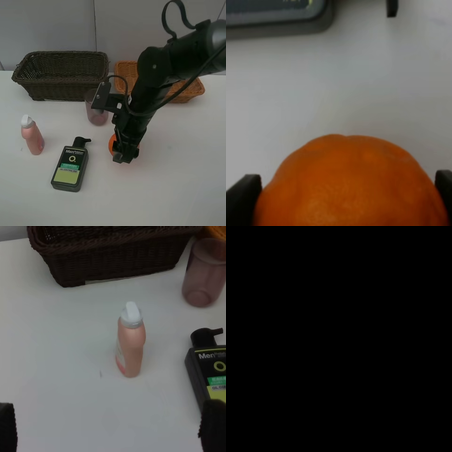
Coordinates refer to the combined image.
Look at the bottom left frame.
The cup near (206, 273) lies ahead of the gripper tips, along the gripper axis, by 33.5 centimeters.
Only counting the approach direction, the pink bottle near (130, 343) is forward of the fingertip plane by 22.4 centimeters.
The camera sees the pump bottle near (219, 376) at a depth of 37.1 centimeters.
